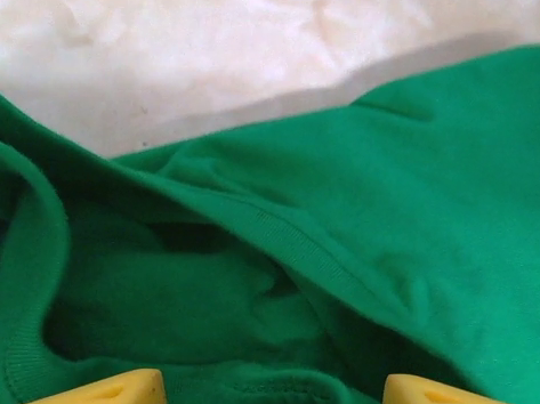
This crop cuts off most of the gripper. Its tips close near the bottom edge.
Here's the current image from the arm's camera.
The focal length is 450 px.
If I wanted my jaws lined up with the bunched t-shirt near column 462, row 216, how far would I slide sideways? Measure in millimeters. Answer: 72 mm right.
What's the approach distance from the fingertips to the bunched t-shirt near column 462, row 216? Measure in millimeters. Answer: Estimated 88 mm.
